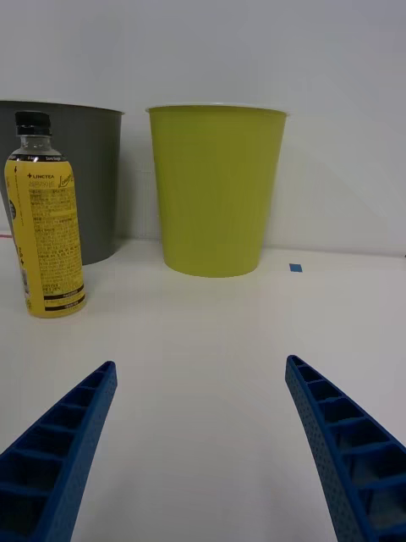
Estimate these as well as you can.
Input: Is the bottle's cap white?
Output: No, it's black.
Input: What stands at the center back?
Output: It is a yellow-green bin.
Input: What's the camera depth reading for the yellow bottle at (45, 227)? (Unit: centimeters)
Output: 32.3 centimetres
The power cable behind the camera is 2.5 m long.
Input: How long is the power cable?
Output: The power cable is 2.5 m long.
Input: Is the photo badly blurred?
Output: No, the objects are reasonably clear.
